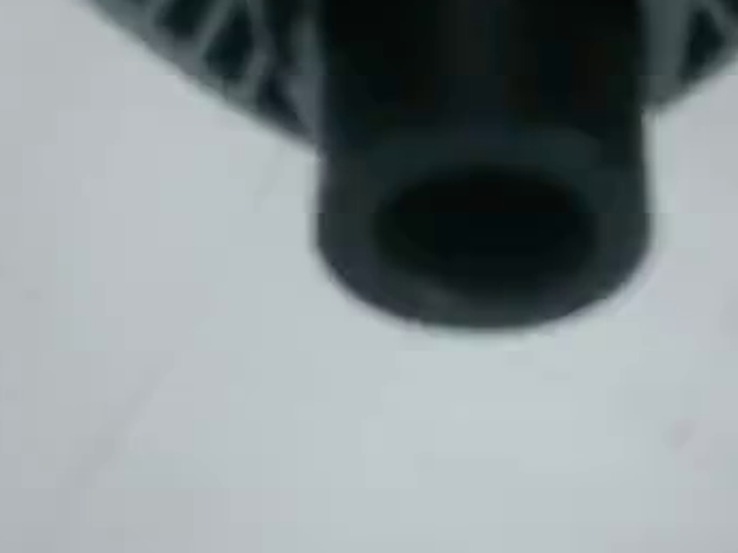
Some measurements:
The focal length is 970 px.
What distance separates the surface at [87, 278] from the camera? 223 mm
Could you estimate how far the surface at [711, 119] is from the camera? 217 mm
How far away does the surface at [614, 515] sit from the point where this was shot? 242 mm
Work out how far the surface at [44, 220] is from the surface at [261, 278]. 50 mm
Please tell me the depth of the surface at [44, 220] as seen from the camera. 219 mm
depth from camera for the surface at [246, 267] 223 mm
